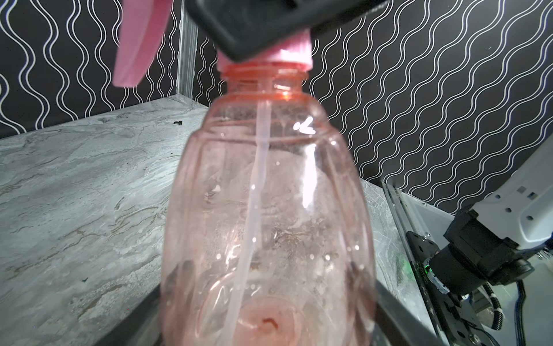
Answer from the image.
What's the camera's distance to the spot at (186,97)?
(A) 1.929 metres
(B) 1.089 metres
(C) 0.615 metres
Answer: C
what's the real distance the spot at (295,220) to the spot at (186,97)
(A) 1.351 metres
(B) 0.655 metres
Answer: B
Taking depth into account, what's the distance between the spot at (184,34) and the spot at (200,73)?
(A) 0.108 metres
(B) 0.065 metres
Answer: A
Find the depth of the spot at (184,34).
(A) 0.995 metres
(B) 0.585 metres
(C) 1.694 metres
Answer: B
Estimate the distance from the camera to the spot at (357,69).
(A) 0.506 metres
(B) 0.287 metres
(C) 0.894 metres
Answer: A
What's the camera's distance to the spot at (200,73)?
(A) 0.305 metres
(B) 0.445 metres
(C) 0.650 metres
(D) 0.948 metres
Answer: C
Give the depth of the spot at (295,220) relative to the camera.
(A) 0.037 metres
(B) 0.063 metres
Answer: B
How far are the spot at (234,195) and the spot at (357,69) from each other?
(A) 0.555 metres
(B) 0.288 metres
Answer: A
